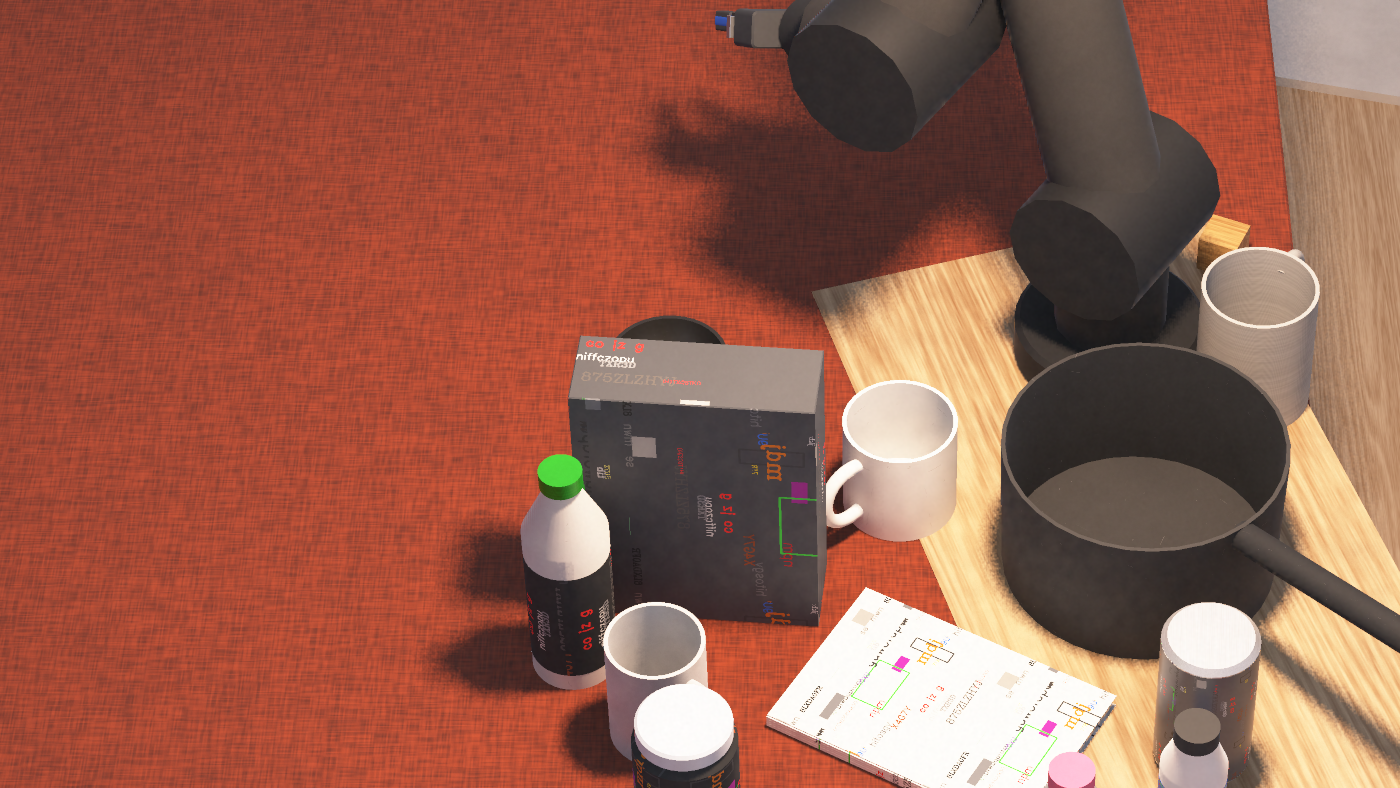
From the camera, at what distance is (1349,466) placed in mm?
4078

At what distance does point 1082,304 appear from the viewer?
9.708 ft

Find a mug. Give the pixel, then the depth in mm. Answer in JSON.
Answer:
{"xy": [1263, 321], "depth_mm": 3031}

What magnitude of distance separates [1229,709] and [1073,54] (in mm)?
471

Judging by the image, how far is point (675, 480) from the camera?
2793mm

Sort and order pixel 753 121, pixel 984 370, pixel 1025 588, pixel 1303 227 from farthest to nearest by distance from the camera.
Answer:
pixel 1303 227, pixel 753 121, pixel 984 370, pixel 1025 588

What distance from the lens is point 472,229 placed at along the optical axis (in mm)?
3182

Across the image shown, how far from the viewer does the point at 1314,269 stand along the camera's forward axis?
4276mm

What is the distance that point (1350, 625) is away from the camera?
2.869m

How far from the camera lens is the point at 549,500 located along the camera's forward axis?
2.742 meters

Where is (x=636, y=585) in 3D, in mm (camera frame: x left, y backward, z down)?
(45, -2875, 134)

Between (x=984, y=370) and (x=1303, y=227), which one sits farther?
(x=1303, y=227)

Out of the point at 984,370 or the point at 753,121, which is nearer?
the point at 984,370

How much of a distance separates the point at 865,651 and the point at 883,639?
1.7 cm

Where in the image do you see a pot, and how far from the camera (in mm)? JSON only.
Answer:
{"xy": [1151, 485], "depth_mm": 2963}

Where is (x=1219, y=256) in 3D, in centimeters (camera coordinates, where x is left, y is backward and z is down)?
(-39.3, -310.5, -10.4)

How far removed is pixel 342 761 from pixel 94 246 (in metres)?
0.567

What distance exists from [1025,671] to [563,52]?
0.757m

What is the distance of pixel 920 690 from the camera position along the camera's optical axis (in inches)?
111.25
